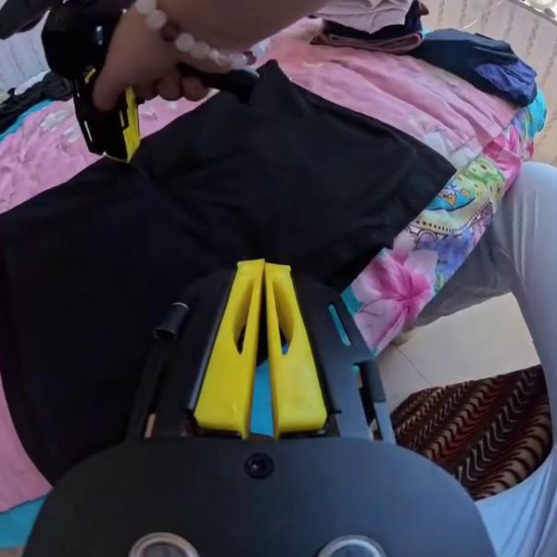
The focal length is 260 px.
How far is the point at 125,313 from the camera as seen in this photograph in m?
0.19

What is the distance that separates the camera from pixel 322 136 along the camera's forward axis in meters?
0.28

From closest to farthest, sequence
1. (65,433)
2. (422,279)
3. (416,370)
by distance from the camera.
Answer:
1. (65,433)
2. (422,279)
3. (416,370)

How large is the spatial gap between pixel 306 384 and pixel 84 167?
415 millimetres

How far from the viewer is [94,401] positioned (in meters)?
0.16

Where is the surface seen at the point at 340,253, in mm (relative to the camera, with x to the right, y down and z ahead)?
(53, -21, 218)

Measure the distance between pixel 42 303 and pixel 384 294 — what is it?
32.6cm

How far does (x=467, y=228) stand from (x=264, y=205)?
257mm

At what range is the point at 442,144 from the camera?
290 mm

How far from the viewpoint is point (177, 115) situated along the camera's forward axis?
1.221ft

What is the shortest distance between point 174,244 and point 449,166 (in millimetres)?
326

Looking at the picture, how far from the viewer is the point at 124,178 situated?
261mm

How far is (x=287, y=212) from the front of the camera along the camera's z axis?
0.755 ft

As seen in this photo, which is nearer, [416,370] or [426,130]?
[426,130]

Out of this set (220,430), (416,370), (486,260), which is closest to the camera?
(220,430)

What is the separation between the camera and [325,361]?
0.253 feet

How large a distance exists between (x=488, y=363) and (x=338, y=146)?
3.079 feet

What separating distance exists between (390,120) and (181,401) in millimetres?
390

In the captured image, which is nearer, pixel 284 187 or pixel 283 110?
pixel 284 187

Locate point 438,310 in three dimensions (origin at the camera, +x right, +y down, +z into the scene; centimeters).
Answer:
(39.6, 8.2, 57.4)

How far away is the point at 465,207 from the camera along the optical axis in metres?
0.27

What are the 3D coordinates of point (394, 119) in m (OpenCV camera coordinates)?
(0.166, -0.221, 0.304)

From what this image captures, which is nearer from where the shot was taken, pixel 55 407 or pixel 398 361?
pixel 55 407
